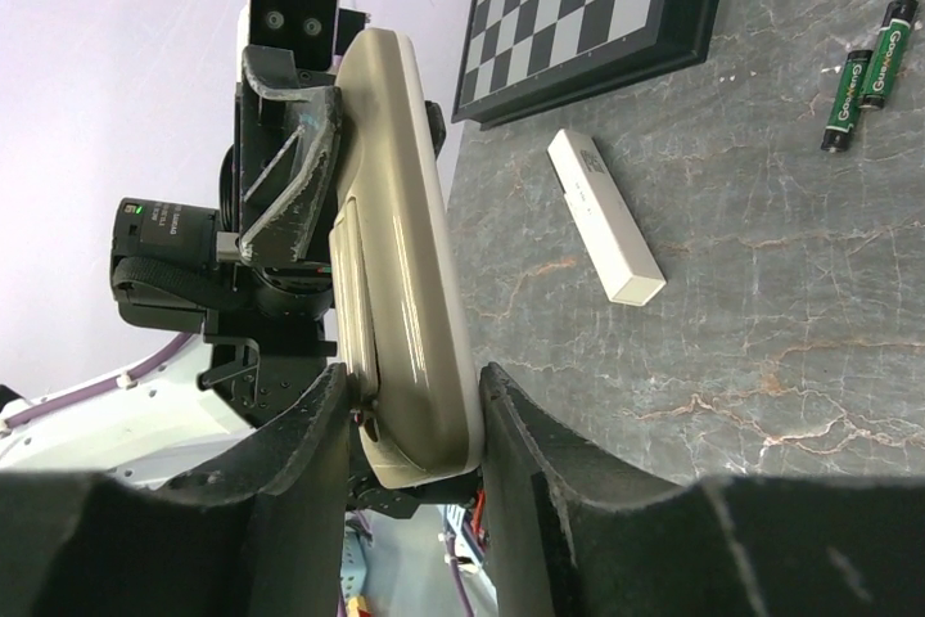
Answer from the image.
Q1. Estimate the camera's range to the battery at pixel (845, 106).
A1. The battery at pixel (845, 106) sits about 24.4 centimeters away.

Q2. Do we move right or left to line up with the battery at pixel (845, 106)?
A2. From what I can see, right.

